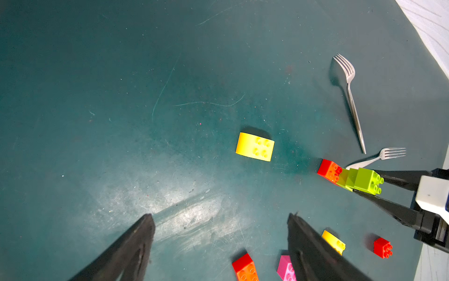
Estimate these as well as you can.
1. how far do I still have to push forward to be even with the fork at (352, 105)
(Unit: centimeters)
26.3 centimeters
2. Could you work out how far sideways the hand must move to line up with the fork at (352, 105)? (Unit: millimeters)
right 278 millimeters
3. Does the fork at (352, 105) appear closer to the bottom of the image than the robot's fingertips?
no
